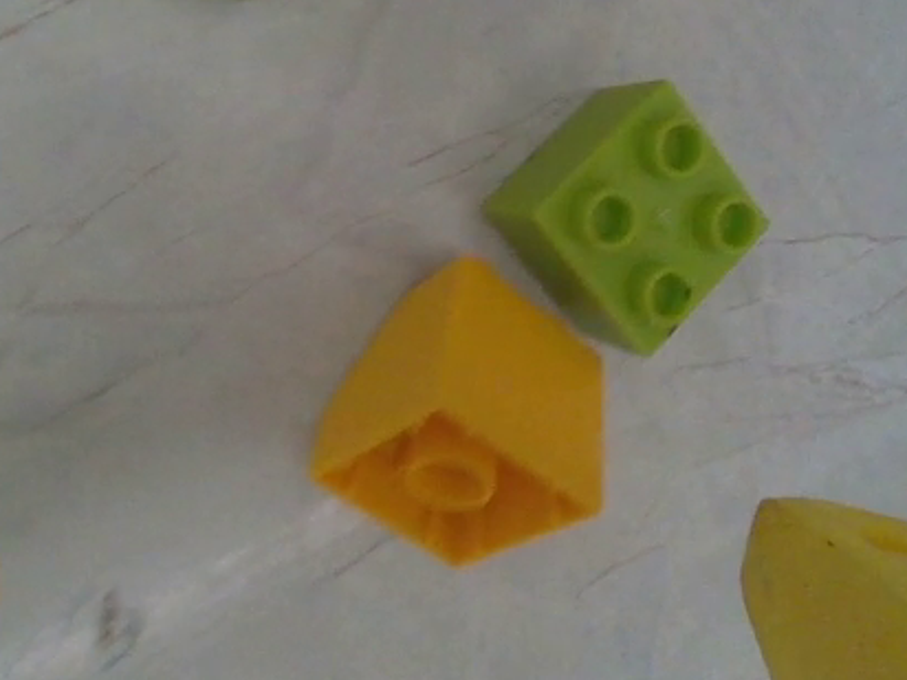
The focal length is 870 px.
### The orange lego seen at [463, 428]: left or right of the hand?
Right.

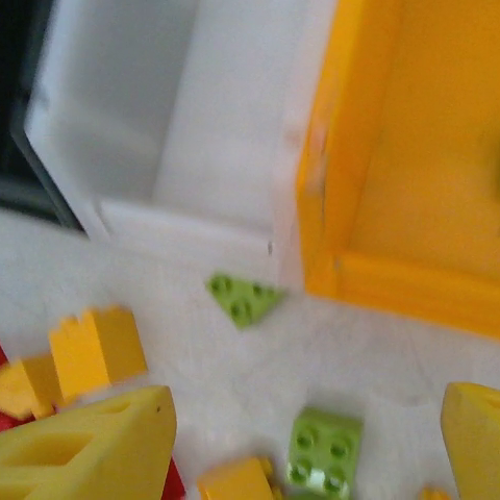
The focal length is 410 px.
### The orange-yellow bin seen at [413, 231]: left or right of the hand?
Right.

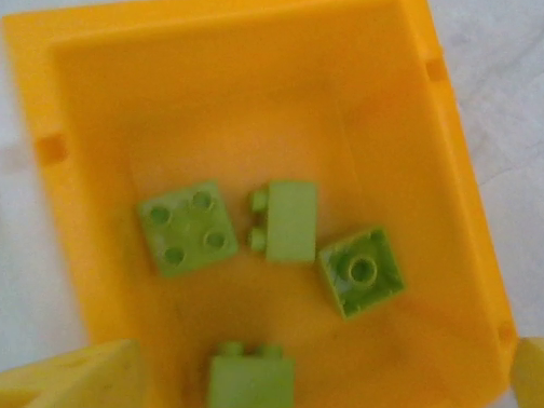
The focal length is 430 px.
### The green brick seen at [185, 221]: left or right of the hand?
Left.

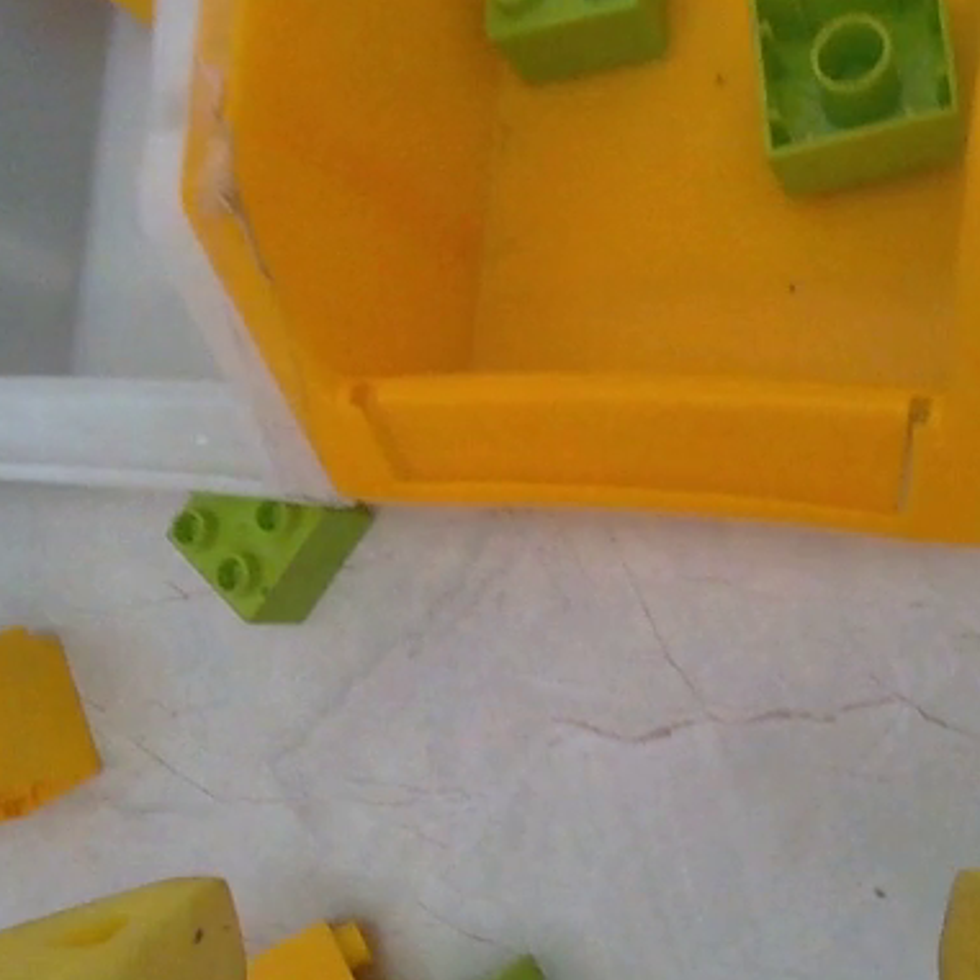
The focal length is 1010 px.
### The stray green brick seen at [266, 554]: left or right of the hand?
Left.

